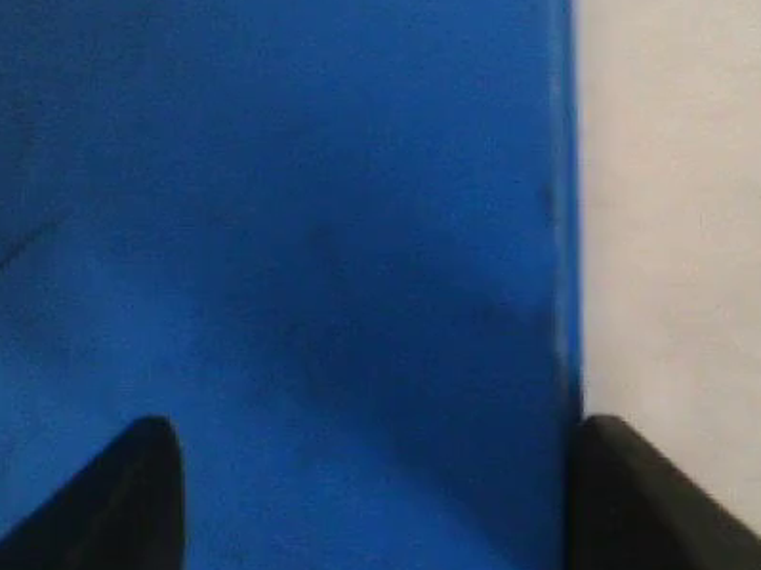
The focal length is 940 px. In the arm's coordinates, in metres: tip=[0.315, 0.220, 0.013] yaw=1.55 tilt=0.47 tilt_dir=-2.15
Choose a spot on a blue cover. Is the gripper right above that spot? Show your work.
Blue cover: at (176, 113)
Going straight down, the gripper lands at: (412, 447)
Gap right in the image ≈ -0.040 m
Gap up in the image ≈ 0.047 m
Image right, in the arm's axes = (cos(yaw), sin(yaw)) = (cos(1.55), sin(1.55)) = (0.021, 1.000)
Image up, in the arm's axes = (-sin(yaw), cos(yaw)) = (-1.000, 0.021)
Move = gap right × image right + gap up × image up = -0.040 × (0.021, 1.000) + 0.047 × (-1.000, 0.021) = (-0.048, -0.039) m
Target = tip + move = (0.315, 0.220) + (-0.048, -0.039) = (0.267, 0.181) m
Distance to move = √((-0.048)² + (-0.039)²) = 0.062 m
Lined up (within 0.02 m)? 0.062 ≥ 0.02, so no
